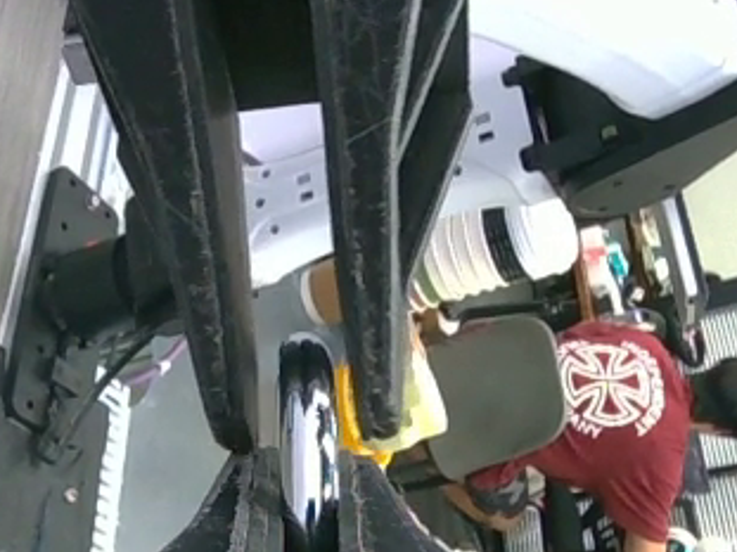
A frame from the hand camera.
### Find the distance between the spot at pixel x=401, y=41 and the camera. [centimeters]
12.0 cm

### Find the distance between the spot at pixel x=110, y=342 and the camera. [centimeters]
62.5 cm

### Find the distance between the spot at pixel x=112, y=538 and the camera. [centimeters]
60.9 cm

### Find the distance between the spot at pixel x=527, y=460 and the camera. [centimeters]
249.4 cm

